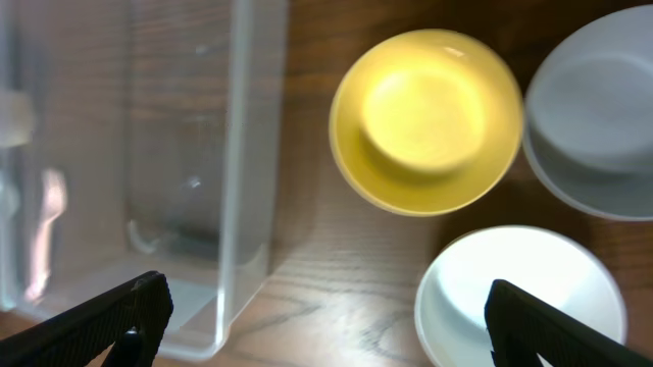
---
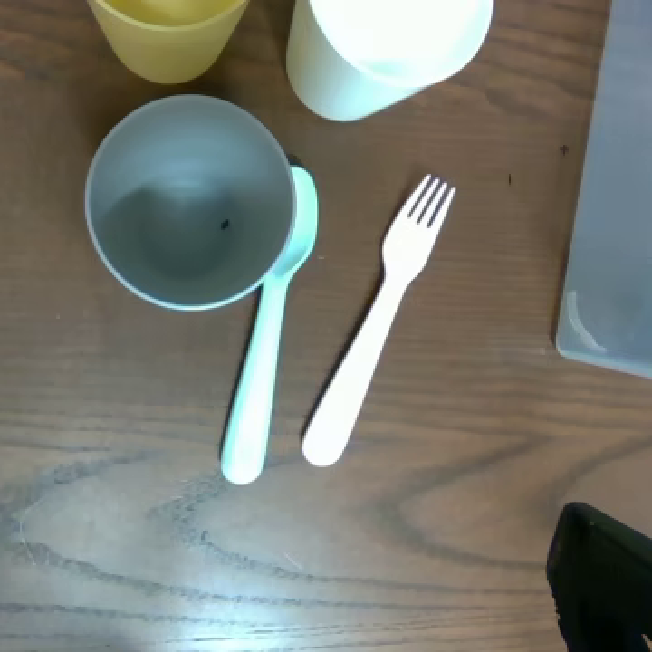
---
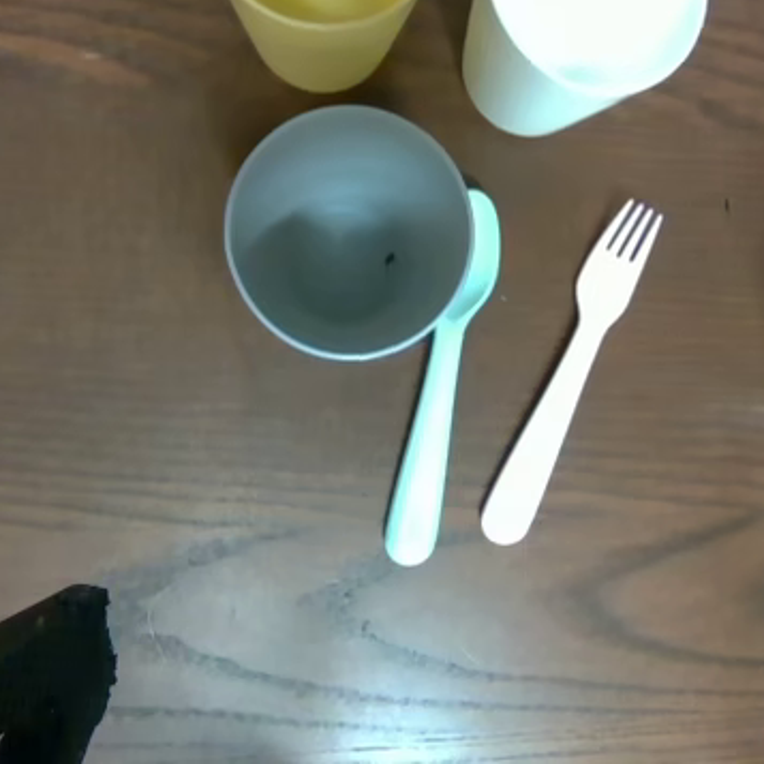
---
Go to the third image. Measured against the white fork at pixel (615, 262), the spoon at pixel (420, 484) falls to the left in the image.
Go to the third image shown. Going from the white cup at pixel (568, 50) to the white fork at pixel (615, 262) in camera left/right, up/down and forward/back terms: 3.8 cm to the right, 5.3 cm down and 9.0 cm forward.
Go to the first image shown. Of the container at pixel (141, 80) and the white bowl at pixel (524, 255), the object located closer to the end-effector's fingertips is the white bowl.
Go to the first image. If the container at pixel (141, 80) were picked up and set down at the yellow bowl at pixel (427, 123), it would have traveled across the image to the right.
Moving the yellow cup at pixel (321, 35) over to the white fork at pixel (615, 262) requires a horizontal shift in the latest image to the right.
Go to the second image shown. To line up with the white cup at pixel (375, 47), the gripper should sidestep right.
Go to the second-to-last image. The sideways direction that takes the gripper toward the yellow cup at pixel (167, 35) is left.
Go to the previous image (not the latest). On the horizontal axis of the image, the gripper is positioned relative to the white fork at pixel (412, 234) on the left.
